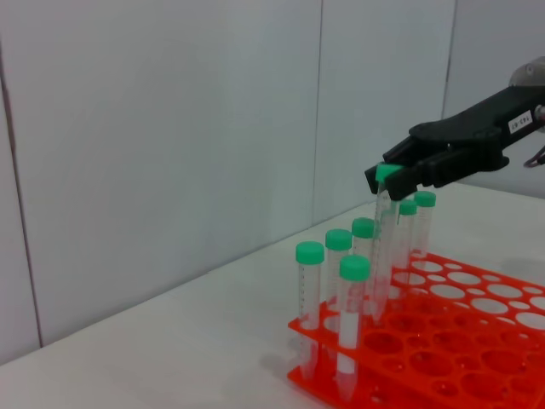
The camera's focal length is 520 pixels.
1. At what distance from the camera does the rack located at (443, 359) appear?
roughly 0.365 m
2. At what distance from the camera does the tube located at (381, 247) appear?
roughly 0.412 m
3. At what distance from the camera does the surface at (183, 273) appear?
roughly 0.575 m
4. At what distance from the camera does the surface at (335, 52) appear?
roughly 0.676 m
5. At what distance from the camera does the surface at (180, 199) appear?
roughly 0.544 m
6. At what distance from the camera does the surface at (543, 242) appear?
roughly 0.706 m
